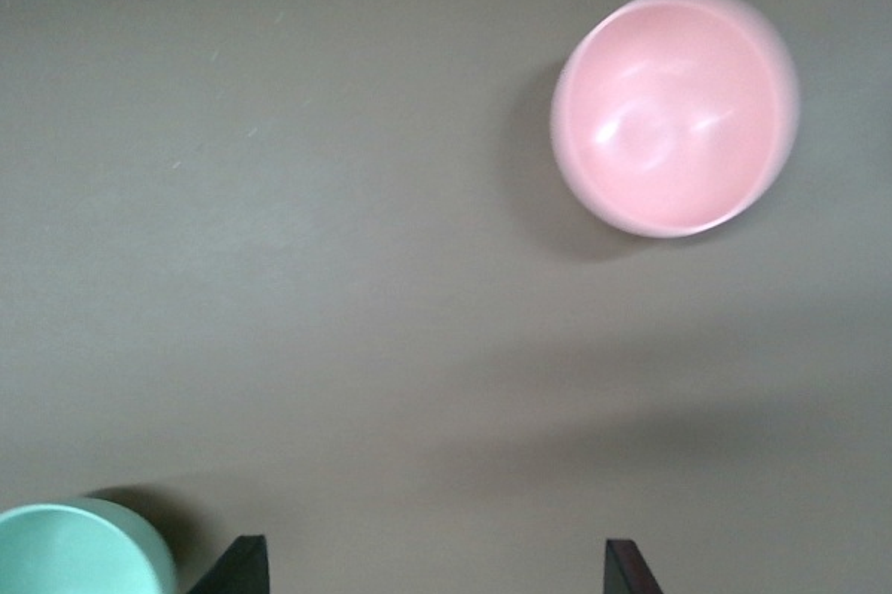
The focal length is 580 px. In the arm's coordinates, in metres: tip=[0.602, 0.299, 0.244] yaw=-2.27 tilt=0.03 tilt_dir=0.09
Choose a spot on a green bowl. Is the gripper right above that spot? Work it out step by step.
Green bowl: at (84, 563)
Where the gripper would land: (469, 394)
Gap right in the image ≈ -0.281 m
Gap up in the image ≈ -0.119 m
Image right, in the arm's axes = (cos(yaw), sin(yaw)) = (cos(-2.27), sin(-2.27)) = (-0.644, -0.765)
Image up, in the arm's axes = (-sin(yaw), cos(yaw)) = (0.765, -0.644)
Move = gap right * image right + gap up * image up = -0.281 * (-0.644, -0.765) + (-0.119) * (0.765, -0.644) = (0.090, 0.292) m
Goal = tip + move = (0.602, 0.299) + (0.090, 0.292) = (0.692, 0.591) m
Distance to move = sqrt(0.090^2 + 0.292^2) = 0.306 m
Lined up (within 0.02 m)? 0.306 >= 0.02, so no
